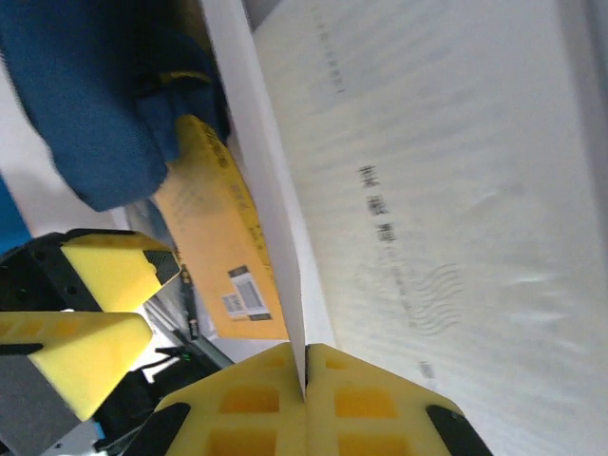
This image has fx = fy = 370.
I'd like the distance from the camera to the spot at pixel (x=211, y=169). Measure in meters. Roughly 0.218 meters.
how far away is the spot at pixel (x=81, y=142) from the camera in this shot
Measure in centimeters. It's roughly 16.9 centimeters from the lens.
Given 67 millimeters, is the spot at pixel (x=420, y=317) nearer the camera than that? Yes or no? no
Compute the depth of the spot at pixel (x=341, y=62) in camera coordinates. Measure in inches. Close to 5.2 inches.
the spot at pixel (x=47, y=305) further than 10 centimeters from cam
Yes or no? yes
